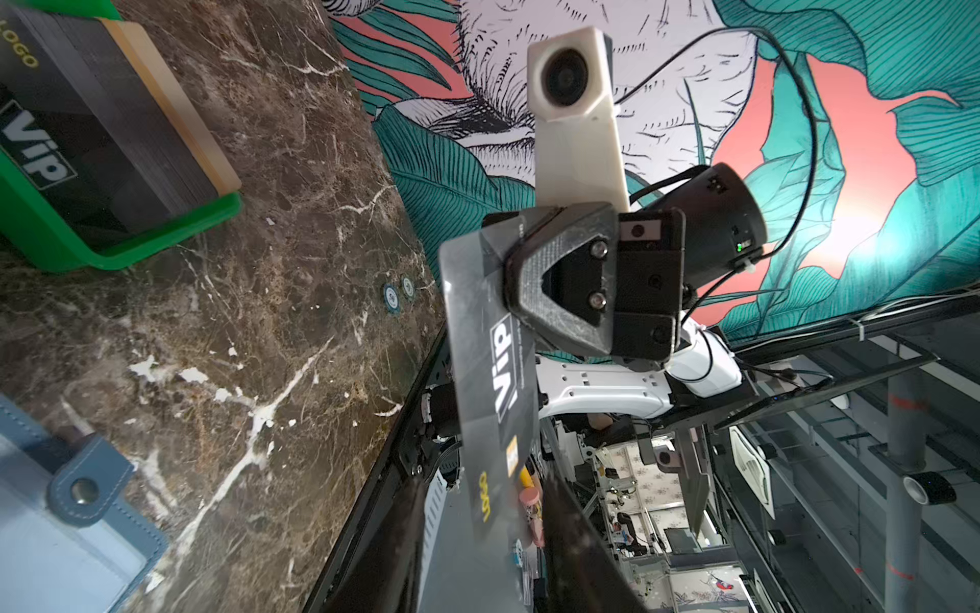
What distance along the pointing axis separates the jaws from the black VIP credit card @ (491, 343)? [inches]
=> It's 0.9 in.
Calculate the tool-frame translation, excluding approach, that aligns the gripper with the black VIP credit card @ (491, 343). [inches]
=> It's 0.2 in to the right and 1.2 in up in the gripper's frame.
